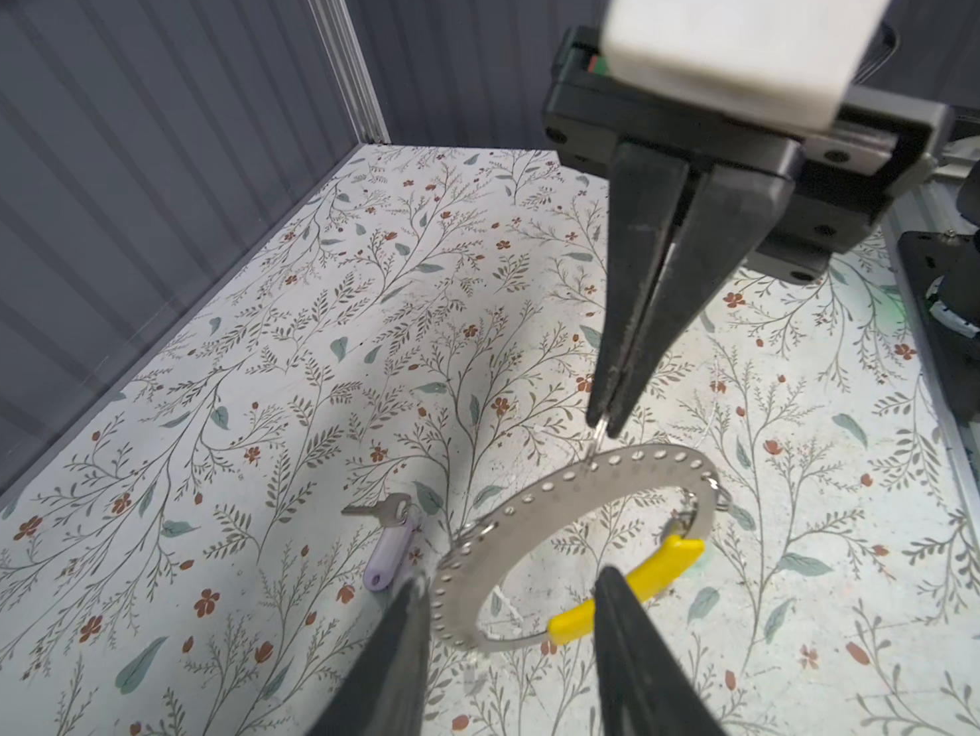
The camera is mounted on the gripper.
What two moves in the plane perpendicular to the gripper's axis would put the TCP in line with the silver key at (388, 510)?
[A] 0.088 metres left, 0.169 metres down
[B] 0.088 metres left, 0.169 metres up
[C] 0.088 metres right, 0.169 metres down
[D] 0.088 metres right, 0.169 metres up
A
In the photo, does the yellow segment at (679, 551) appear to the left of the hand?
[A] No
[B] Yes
A
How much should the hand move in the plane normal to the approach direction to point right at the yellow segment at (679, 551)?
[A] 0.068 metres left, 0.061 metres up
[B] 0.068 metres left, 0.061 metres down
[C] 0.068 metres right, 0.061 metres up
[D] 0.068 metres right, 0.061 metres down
D
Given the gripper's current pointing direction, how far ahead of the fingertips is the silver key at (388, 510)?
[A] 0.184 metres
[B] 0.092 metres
A
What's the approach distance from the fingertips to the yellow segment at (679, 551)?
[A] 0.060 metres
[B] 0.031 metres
A
